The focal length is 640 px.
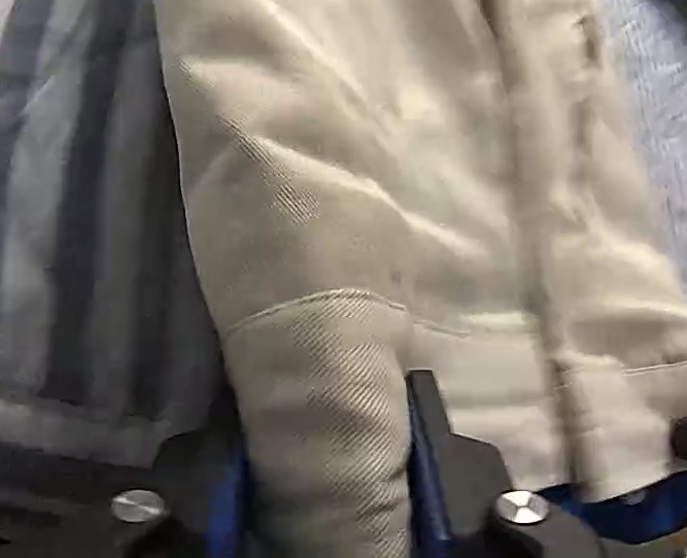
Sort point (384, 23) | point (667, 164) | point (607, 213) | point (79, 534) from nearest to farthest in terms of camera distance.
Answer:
point (79, 534) → point (384, 23) → point (607, 213) → point (667, 164)

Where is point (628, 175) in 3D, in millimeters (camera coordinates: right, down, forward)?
(132, -46, 270)

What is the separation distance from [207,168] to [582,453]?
14.9 cm

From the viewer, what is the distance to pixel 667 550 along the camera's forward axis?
2.91 inches

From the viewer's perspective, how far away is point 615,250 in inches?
9.28

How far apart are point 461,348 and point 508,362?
0.065 feet

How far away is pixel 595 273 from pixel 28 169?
0.19 m

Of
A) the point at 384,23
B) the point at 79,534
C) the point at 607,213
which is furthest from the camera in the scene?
the point at 607,213

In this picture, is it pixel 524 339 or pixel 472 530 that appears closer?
pixel 472 530

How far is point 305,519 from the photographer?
89 millimetres

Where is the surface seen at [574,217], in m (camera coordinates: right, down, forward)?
(0.089, -0.022, 0.231)

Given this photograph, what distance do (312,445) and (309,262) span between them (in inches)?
1.19

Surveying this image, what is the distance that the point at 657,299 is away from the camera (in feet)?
0.75

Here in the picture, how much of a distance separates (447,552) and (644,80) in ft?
1.60

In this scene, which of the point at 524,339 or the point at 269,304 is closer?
the point at 269,304

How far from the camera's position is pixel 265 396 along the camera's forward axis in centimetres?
9.6

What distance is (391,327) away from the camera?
0.11 meters

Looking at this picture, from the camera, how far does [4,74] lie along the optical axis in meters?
0.10

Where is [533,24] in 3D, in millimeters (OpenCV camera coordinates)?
(82, -107, 247)

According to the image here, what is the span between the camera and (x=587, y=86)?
272 millimetres

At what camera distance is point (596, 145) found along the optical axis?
0.27 meters

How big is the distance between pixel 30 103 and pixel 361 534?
9.7cm

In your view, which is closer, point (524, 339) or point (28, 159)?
point (28, 159)
